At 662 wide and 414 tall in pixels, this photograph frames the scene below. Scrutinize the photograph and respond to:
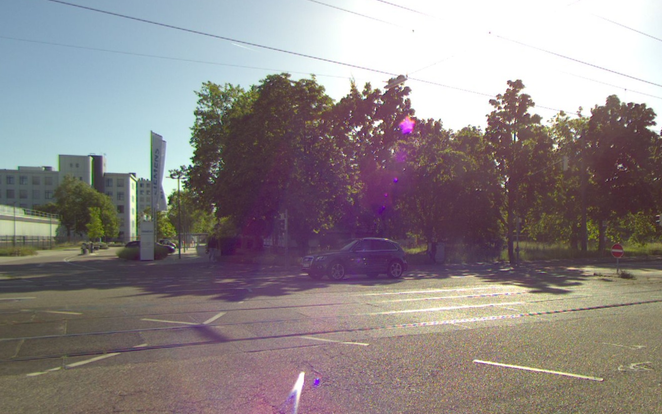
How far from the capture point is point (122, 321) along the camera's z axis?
27.2ft

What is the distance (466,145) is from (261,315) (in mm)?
36147

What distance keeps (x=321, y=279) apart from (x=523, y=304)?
7692mm

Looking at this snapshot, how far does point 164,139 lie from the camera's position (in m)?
45.7

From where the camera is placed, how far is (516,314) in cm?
924

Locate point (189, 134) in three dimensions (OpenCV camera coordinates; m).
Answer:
(-14.20, -7.03, 51.48)

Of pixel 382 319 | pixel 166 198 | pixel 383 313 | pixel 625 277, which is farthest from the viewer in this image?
pixel 166 198

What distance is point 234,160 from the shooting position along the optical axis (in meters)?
34.0

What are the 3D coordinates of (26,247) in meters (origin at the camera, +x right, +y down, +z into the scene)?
(-32.42, 4.29, 55.24)

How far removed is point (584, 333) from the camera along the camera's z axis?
7.37 metres

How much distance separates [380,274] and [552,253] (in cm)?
2442

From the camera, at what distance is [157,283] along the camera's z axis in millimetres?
15532

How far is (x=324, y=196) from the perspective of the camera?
36136mm

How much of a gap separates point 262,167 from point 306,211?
3.81m

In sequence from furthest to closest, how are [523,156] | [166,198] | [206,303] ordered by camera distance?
[166,198], [523,156], [206,303]

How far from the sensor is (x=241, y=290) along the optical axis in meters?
12.9

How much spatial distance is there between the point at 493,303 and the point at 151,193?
1429 inches

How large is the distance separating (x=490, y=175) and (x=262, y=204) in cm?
1715

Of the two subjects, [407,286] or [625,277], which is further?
[625,277]

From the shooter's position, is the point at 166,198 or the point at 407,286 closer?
the point at 407,286

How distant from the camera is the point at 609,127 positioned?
41.2 m

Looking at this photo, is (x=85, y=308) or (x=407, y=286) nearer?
(x=85, y=308)

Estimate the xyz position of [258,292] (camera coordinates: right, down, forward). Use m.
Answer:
(-1.81, 2.07, 12.44)
